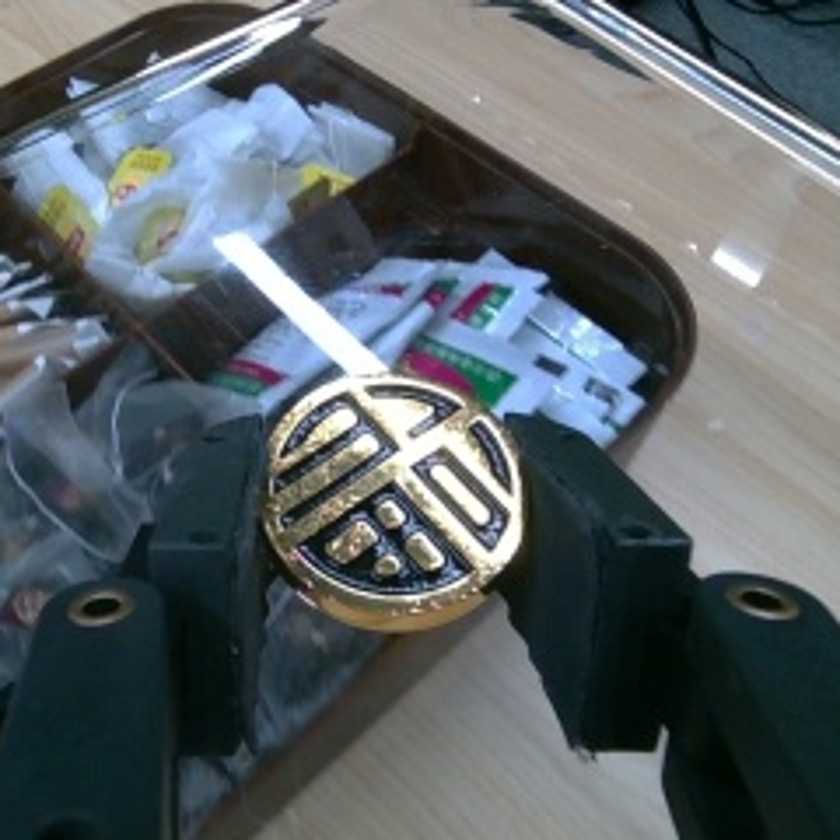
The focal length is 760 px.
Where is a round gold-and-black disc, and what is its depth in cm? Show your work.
Location: (393, 509)
Edges: (393, 376), (393, 628)
Size in pixels = 628 - 376 = 252 px
True size ~ 3.0 cm
Depth = focal length * true size / size in pixels = 760 * 3.0 / 252 = 9.0 cm
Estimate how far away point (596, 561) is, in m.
0.072
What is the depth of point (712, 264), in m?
0.304
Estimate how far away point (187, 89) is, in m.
0.317
